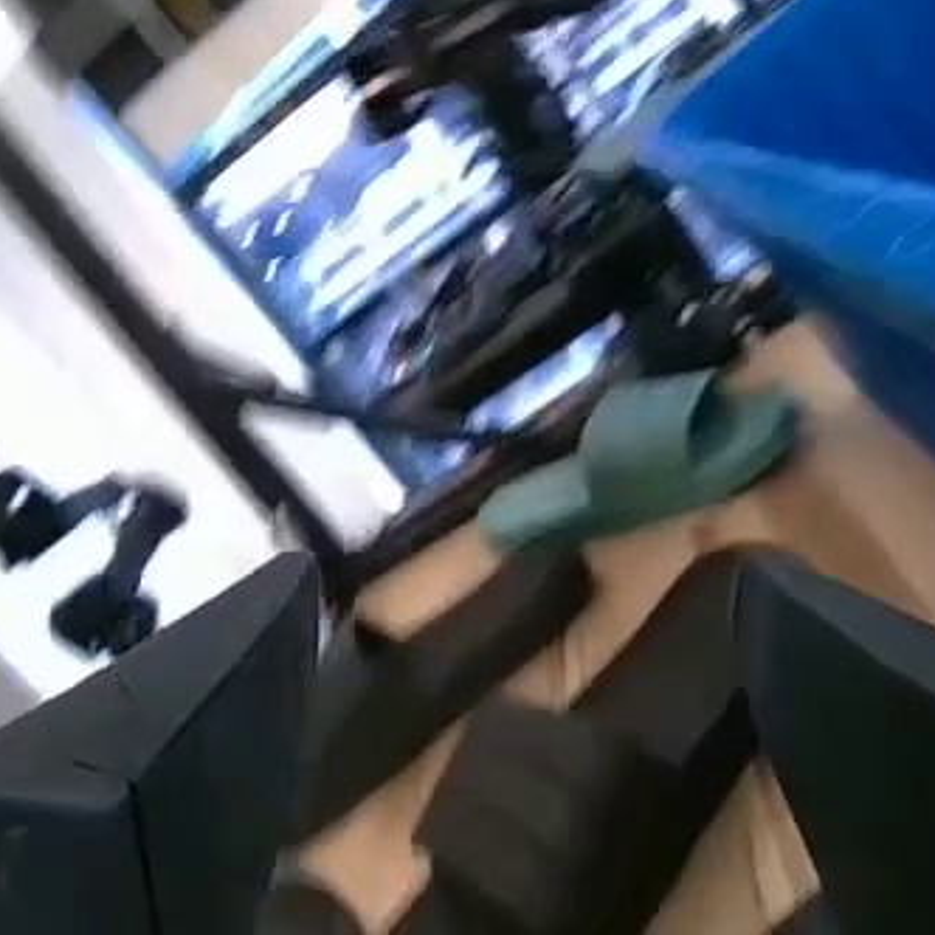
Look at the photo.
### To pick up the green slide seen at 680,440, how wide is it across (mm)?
90 mm

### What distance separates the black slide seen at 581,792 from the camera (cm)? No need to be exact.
35 cm

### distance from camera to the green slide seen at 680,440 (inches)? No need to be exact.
22 in

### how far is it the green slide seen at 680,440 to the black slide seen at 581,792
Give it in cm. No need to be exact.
27 cm

